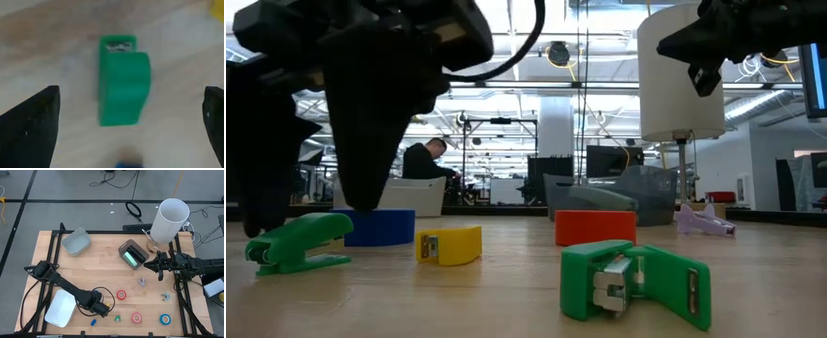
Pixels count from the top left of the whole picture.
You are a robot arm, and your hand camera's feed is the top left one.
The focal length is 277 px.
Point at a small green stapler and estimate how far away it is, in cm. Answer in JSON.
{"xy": [122, 79], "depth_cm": 10.6}
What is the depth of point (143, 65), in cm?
10.7
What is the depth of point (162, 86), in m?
0.131
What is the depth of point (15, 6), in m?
0.107
